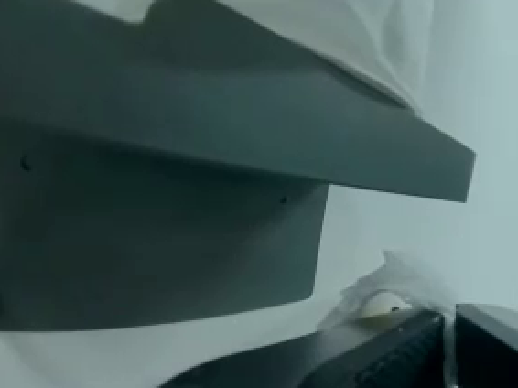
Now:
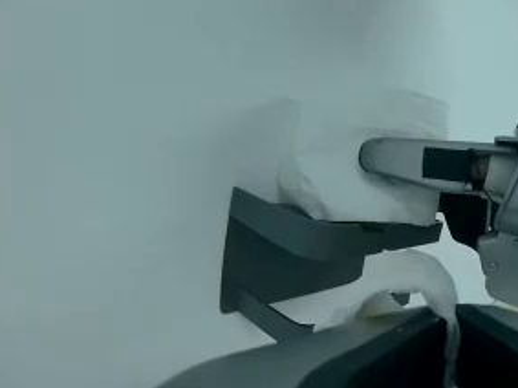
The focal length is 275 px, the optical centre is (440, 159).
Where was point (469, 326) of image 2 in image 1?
on the gripper
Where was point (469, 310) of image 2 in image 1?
on the gripper
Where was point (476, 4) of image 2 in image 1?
out of view
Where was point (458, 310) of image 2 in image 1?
on the gripper
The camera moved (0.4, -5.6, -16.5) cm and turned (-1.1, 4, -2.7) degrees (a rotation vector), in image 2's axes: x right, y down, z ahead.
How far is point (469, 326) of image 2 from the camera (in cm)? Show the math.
Same point in image 1: it moves with the camera, so can't triangulate
Depth ≈ 8.9 cm
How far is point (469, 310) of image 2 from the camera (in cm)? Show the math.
Same point in image 1: it moves with the camera, so can't triangulate
Depth ≈ 9.5 cm
